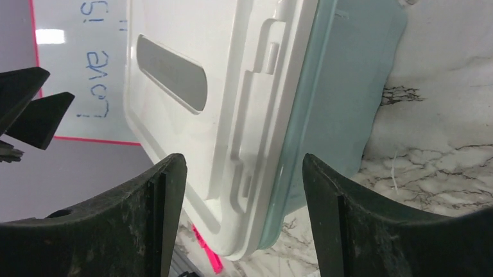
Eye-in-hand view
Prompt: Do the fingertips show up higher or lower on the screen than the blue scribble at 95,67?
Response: lower

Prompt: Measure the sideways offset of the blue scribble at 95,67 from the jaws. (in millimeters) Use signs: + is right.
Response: -268

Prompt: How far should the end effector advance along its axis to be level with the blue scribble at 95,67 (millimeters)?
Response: 306

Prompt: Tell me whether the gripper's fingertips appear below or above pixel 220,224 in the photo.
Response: above

